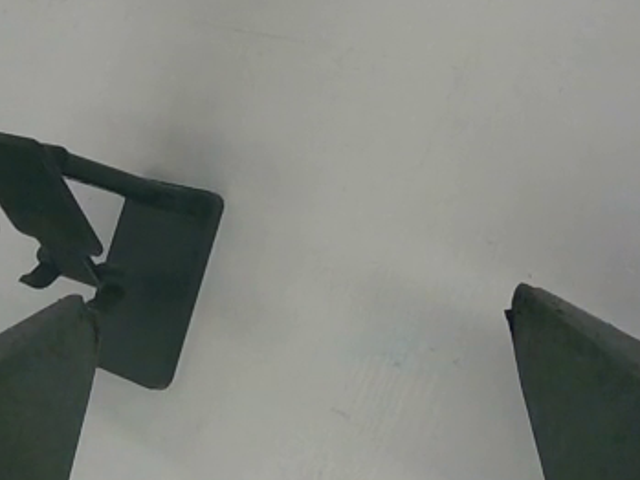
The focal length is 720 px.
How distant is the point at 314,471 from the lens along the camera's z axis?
1.115ft

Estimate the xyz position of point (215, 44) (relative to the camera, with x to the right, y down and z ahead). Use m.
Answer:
(-0.064, -0.120, 0.436)

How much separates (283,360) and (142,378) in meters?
0.089

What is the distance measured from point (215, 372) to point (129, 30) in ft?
0.809

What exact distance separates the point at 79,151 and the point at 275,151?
6.27 inches

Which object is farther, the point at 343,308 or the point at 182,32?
the point at 182,32

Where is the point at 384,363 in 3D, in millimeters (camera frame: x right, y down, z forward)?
(30, 57, 335)

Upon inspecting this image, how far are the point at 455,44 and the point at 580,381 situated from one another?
10.62 inches

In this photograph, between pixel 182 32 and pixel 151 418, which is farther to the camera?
pixel 182 32

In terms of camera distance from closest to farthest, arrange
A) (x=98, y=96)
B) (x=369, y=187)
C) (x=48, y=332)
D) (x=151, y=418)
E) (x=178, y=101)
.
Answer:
(x=48, y=332)
(x=369, y=187)
(x=151, y=418)
(x=178, y=101)
(x=98, y=96)

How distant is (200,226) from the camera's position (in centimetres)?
40.0

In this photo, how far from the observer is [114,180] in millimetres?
364

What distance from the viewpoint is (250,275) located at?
0.384 meters

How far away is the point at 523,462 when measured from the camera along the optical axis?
295 millimetres

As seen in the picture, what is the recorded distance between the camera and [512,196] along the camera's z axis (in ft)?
1.058

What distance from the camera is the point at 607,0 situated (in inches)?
12.66

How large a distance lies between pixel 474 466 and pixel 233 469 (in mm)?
124

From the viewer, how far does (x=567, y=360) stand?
120 mm

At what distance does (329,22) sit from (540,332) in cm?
30.0

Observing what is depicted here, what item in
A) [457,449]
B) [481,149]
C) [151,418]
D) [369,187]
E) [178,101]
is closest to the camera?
[457,449]

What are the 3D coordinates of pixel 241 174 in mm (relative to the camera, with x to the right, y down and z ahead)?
(-44, -37, 403)

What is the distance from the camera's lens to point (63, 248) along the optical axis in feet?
1.158

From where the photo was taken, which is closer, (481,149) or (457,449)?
(457,449)
